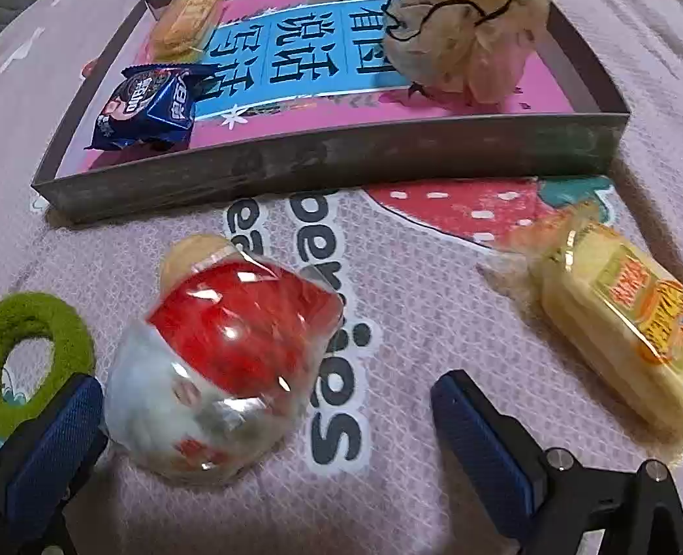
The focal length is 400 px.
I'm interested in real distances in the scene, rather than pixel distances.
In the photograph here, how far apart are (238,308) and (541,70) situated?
0.207 m

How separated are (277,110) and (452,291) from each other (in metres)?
0.130

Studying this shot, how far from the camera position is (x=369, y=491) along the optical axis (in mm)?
106

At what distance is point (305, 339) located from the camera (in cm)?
11.2

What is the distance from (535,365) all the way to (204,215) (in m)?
0.151

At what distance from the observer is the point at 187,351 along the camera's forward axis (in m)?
0.096

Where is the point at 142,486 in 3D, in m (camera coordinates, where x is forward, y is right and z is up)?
(0.114, -0.066, -0.075)

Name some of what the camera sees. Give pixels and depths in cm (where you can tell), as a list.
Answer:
- red-and-white wrapped ball snack (226, 371): 9.7 cm
- yellow wrapped cake (635, 324)

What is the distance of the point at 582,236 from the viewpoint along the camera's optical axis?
11.3 cm

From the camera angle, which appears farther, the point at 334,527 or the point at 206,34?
the point at 206,34

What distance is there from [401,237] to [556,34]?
0.166m

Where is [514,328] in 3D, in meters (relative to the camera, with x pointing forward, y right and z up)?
(0.126, 0.059, -0.017)

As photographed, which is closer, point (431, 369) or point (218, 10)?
point (431, 369)

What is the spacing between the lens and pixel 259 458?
11.6cm

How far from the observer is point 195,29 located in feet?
0.737

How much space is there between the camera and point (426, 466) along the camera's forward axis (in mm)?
108

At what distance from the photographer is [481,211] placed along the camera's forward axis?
0.509ft

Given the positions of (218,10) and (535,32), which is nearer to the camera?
(535,32)
